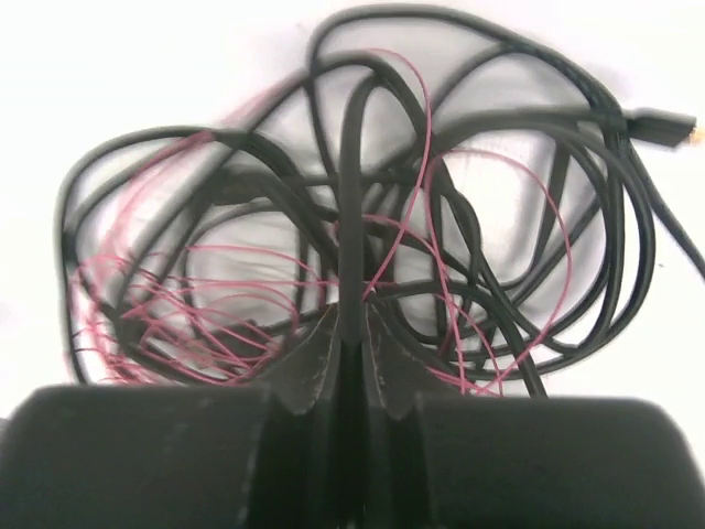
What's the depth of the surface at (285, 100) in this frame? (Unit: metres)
It's 0.214 metres away.
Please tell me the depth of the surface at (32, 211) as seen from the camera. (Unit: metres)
Close to 0.235 metres.
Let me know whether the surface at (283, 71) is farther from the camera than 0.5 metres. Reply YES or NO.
NO
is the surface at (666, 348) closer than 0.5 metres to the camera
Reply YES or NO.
YES
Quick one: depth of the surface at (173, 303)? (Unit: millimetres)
It's 240 millimetres away.
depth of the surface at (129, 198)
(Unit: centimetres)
Somewhere near 23.0 centimetres.
